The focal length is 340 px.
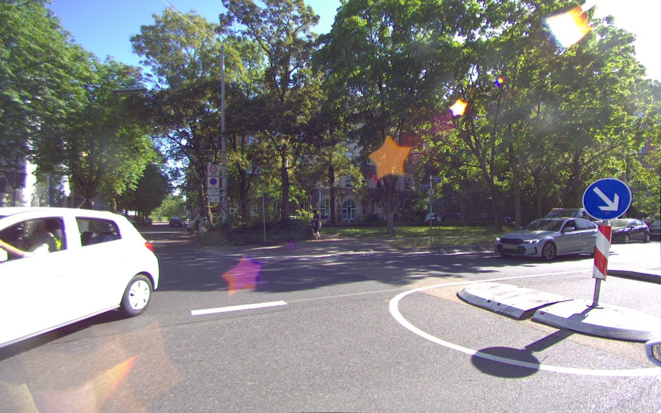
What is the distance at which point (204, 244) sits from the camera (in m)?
15.9

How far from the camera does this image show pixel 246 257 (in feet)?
36.4

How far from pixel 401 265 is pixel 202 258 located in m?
6.37

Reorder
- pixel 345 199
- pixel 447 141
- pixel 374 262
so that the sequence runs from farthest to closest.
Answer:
pixel 345 199, pixel 447 141, pixel 374 262

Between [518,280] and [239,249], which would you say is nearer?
[518,280]

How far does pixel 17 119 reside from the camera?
1491 cm

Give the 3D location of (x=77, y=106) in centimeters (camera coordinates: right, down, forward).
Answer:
(-1032, -398, 1369)

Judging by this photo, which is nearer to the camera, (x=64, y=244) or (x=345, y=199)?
(x=64, y=244)

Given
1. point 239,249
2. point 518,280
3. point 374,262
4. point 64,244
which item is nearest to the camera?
point 64,244

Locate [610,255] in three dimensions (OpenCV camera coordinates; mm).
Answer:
(9668, 1567, 11799)

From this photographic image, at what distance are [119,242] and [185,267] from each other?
468 cm

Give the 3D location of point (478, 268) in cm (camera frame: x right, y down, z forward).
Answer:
(374, 147, 874)

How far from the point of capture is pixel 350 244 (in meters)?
15.8

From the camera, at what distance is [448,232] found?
2248 cm

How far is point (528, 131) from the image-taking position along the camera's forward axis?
52.9 feet

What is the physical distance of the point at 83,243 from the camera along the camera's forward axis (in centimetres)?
406

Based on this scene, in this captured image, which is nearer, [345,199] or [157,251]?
[157,251]

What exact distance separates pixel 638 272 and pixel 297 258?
889 centimetres

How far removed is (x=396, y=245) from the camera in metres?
16.2

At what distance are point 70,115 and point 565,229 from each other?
19.9 metres

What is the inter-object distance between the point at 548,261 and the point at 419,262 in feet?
13.3

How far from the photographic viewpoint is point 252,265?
29.9 feet

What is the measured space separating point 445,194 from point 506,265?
4196 centimetres
